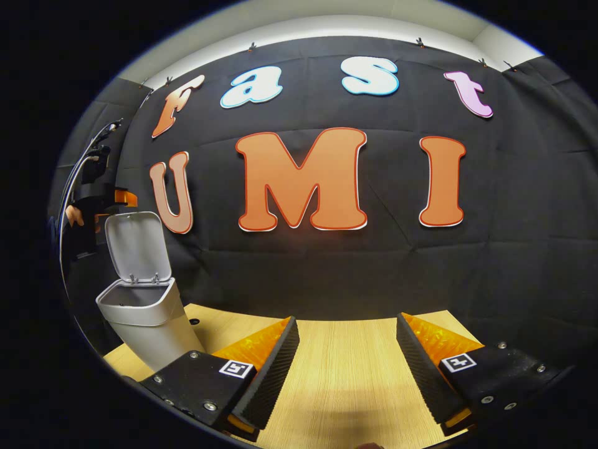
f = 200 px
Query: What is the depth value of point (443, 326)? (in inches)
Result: The depth is 17.3in.
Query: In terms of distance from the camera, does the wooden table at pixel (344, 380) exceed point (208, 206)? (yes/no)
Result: No
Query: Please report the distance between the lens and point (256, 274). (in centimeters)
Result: It's roughly 61.9cm from the lens.
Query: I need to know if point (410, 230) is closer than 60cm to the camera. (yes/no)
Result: Yes
